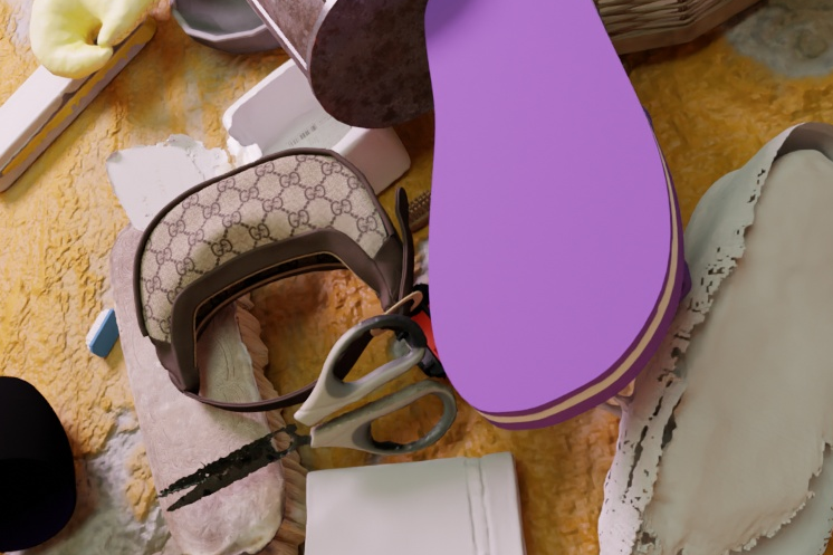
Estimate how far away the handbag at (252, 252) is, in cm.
57.9
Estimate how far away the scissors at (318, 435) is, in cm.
54.0
